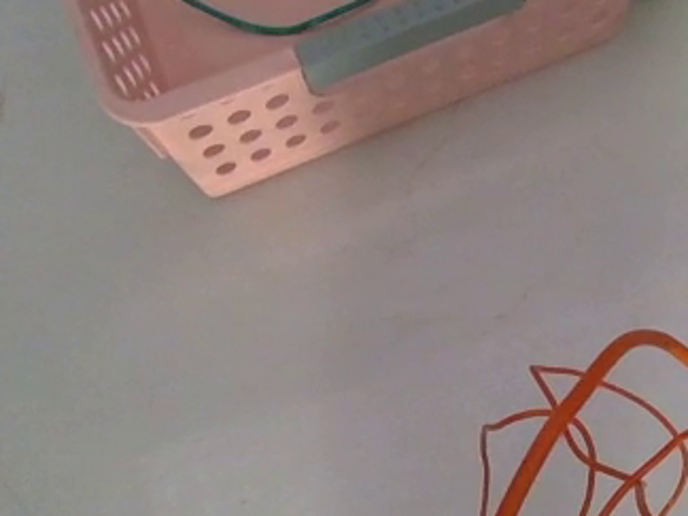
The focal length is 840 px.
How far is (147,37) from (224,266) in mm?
111

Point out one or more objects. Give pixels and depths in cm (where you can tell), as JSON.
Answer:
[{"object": "table", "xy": [94, 459], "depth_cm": 33.2}, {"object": "orange cable", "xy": [635, 340]}]

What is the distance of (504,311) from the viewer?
12.70 inches

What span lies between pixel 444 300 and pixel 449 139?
0.071m

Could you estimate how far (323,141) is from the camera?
34.6cm

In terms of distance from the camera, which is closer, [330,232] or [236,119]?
[236,119]

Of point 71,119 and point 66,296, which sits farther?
point 71,119

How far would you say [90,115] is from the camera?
389mm

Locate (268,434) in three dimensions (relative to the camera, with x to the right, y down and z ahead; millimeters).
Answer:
(-29, 68, 323)

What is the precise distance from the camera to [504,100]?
356 mm

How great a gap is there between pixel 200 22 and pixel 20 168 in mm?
101

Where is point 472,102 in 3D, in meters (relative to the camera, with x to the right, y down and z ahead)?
(0.055, -0.066, 0.358)

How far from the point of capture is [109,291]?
0.357m

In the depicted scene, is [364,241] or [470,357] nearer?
[470,357]

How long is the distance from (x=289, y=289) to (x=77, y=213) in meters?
0.100

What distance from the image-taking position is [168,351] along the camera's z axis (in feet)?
1.125

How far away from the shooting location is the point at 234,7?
392mm

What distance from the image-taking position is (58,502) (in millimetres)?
329
